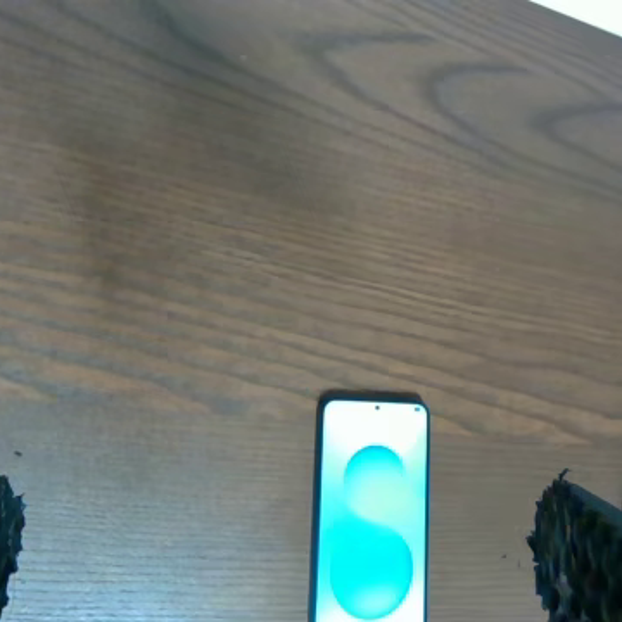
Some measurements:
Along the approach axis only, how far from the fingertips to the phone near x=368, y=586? About 16cm along the axis.
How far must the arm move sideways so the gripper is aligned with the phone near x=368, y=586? My estimate is 5cm to the right.
